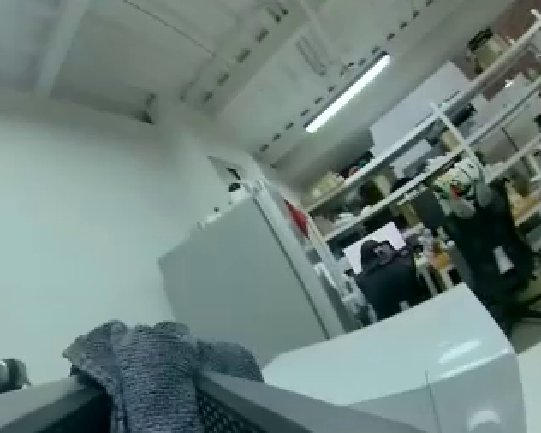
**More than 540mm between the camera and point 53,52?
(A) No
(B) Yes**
(B)

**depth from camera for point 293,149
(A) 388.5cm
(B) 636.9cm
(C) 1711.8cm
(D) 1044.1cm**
(A)

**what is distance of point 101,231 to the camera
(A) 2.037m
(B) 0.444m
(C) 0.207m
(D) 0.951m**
(D)

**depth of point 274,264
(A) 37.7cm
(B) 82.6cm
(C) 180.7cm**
(B)

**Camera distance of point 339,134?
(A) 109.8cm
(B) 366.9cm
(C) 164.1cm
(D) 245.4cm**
(B)

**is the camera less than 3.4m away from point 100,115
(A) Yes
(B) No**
(A)

